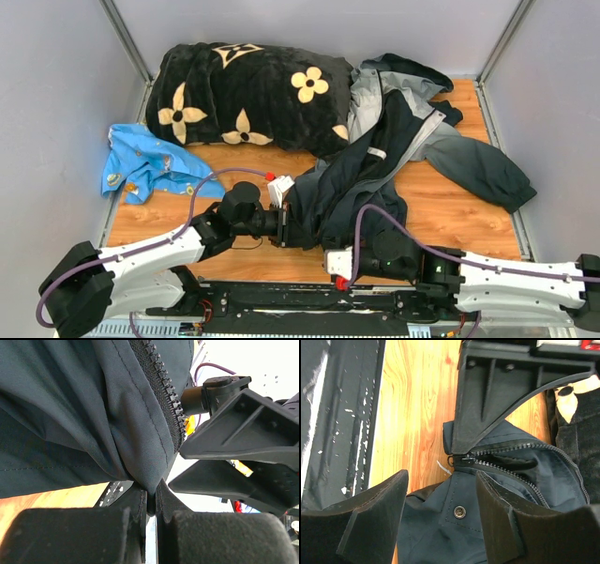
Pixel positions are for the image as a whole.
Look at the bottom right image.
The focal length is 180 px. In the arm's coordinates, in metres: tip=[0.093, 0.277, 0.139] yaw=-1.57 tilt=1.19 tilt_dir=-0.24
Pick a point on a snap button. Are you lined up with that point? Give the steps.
Snap button: pixel (460, 512)
Where the gripper would land, going straight down: (397, 484)
Error right in the picture ≈ 0.030 m
Error up in the picture ≈ -0.032 m
Picture right, in the arm's axes = (cos(yaw), sin(yaw)) = (cos(-1.57), sin(-1.57)) = (0.001, -1.000)
Picture up, in the arm's axes = (-sin(yaw), cos(yaw)) = (1.000, 0.001)
Move = error right * picture right + error up * picture up = 0.030 * (0.001, -1.000) + (-0.032) * (1.000, 0.001) = (-0.032, -0.030) m
New position = tip + move = (0.093, 0.277) + (-0.032, -0.030) = (0.061, 0.247) m
Length of the move = sqrt((-0.032)^2 + (-0.030)^2) = 0.044 m
Lined up (within 0.02 m)? 0.044 >= 0.02, so no
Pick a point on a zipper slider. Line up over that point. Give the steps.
Zipper slider: pixel (463, 459)
Where the gripper would land, going straight down: (397, 484)
Error right in the picture ≈ 0.022 m
Error up in the picture ≈ 0.016 m
Picture right, in the arm's axes = (cos(yaw), sin(yaw)) = (cos(-1.57), sin(-1.57)) = (0.001, -1.000)
Picture up, in the arm's axes = (-sin(yaw), cos(yaw)) = (1.000, 0.001)
Move = error right * picture right + error up * picture up = 0.022 * (0.001, -1.000) + 0.016 * (1.000, 0.001) = (0.016, -0.022) m
New position = tip + move = (0.093, 0.277) + (0.016, -0.022) = (0.109, 0.255) m
Length of the move = sqrt(0.016^2 + (-0.022)^2) = 0.027 m
Lined up before moving (within 0.02 m)? 0.027 >= 0.02, so no
